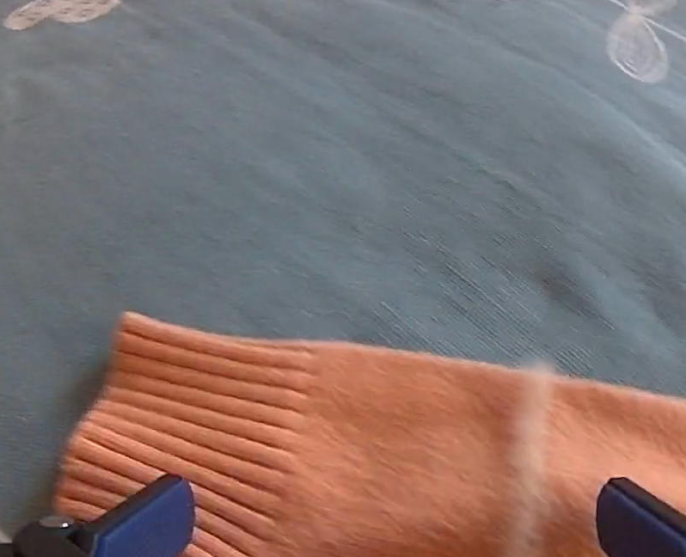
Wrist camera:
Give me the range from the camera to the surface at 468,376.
178 millimetres
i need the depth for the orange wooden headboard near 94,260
The camera can't see the orange wooden headboard from here.
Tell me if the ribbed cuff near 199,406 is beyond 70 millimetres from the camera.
yes
